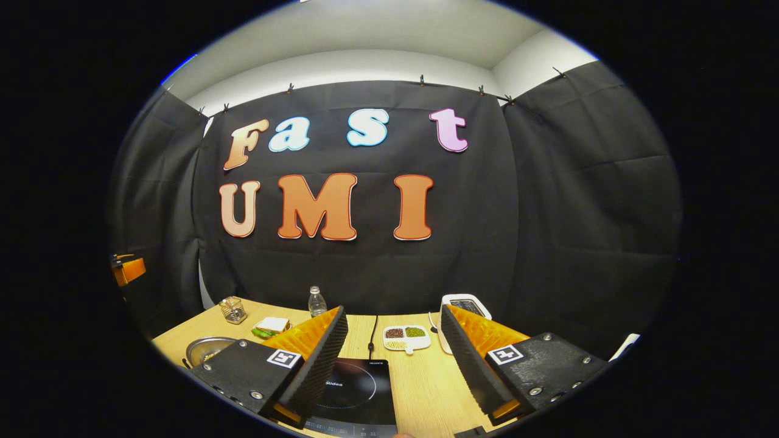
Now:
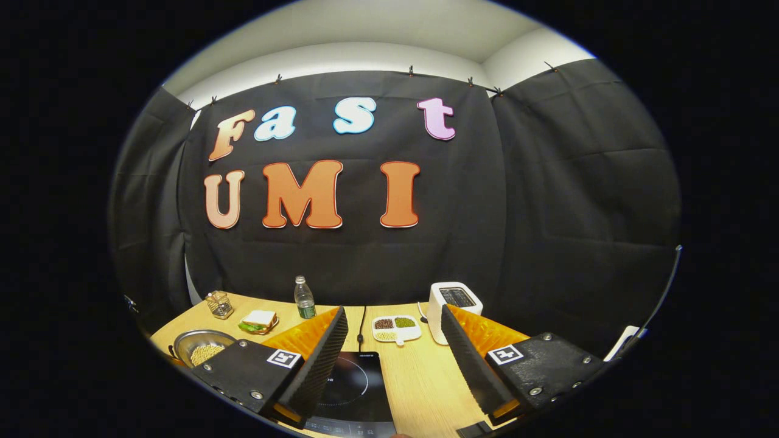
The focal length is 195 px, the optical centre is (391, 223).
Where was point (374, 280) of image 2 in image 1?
[387, 291]
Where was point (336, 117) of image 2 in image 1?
[349, 129]
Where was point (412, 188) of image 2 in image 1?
[425, 201]
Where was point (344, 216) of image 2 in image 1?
[358, 228]
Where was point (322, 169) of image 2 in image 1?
[337, 182]
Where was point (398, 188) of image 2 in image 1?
[411, 201]
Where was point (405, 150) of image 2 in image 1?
[418, 163]
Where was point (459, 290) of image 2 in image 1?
[469, 302]
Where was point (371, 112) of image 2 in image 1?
[384, 124]
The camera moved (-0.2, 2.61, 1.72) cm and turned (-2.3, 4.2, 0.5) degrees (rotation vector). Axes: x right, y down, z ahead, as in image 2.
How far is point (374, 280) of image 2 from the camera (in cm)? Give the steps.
In image 1: (387, 291)
Lens distortion: too large to triangulate
Depth ≈ 80.7 cm
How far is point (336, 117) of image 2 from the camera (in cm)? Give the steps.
In image 1: (349, 129)
Lens distortion: too large to triangulate
Depth ≈ 74.9 cm
